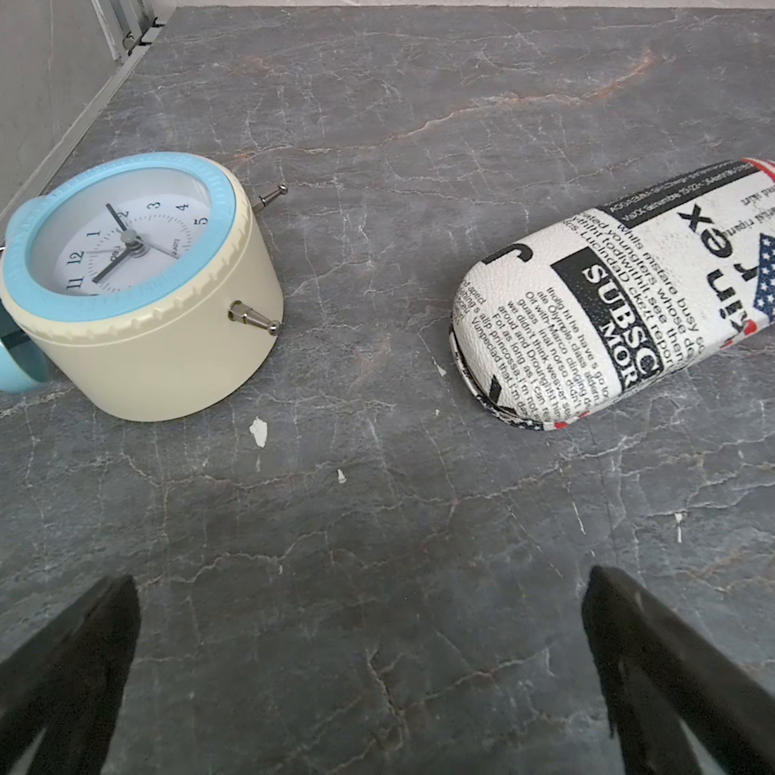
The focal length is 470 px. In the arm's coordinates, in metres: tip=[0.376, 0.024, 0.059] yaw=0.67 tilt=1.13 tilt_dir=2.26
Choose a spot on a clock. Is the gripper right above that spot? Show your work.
Clock: at (136, 281)
Spot straight below the gripper: (368, 637)
Error right in the picture: about -0.072 m
Error up in the picture: about 0.086 m
Picture right, in the arm's axes = (cos(yaw), sin(yaw)) = (cos(0.67), sin(0.67)) = (0.784, 0.621)
Picture up, in the arm's axes = (-sin(yaw), cos(yaw)) = (-0.621, 0.784)
Move = error right * picture right + error up * picture up = -0.072 * (0.784, 0.621) + 0.086 * (-0.621, 0.784) = (-0.110, 0.023) m
Goal = tip + move = (0.376, 0.024) + (-0.110, 0.023) = (0.266, 0.047) m
Length of the move = sqrt((-0.110)^2 + 0.023^2) = 0.112 m
Lined up (within 0.02 m)? 0.112 >= 0.02, so no
